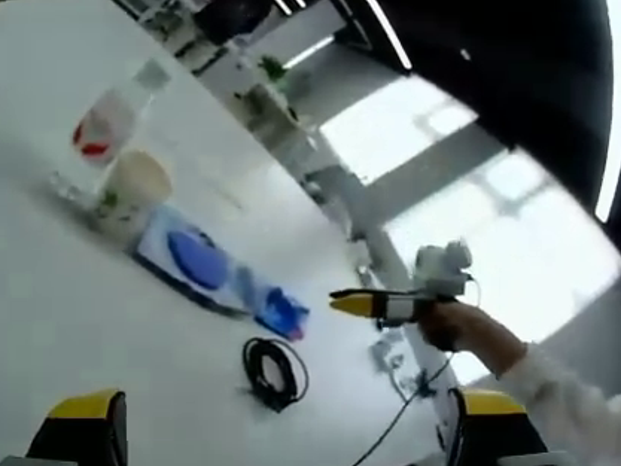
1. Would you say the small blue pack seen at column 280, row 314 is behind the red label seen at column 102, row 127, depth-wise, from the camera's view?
yes
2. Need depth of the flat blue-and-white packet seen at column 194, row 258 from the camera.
16.1 inches
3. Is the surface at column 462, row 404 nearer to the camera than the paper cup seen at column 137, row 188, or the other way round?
the surface at column 462, row 404
